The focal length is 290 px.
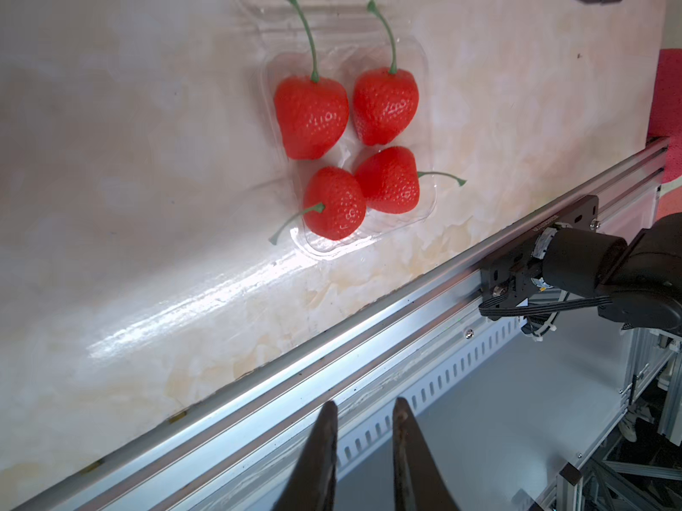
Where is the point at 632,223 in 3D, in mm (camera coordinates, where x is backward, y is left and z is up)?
(-396, -439, 45)

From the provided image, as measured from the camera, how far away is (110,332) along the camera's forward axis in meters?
0.157

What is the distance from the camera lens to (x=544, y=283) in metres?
0.295

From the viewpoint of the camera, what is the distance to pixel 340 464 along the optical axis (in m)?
0.256

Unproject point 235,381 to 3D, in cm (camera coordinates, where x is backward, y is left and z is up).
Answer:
(-19.4, 6.8, -7.7)

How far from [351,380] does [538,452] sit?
1.393ft

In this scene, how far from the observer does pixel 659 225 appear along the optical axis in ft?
0.704

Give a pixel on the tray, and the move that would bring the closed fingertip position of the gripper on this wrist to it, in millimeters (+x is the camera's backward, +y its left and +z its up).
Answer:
(426, 132), offset (-112, -57, 135)

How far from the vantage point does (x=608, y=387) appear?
522 mm

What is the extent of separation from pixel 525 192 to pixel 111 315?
1.106ft

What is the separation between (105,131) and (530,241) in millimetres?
338

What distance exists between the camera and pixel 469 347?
29.3 centimetres

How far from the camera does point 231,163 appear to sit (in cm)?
16.1

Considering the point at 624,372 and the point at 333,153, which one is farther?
the point at 624,372

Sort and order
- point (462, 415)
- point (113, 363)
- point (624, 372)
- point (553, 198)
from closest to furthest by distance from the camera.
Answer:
point (113, 363) < point (553, 198) < point (462, 415) < point (624, 372)

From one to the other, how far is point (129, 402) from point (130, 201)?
105mm

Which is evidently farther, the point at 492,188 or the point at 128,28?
the point at 492,188

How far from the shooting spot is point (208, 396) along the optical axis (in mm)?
189
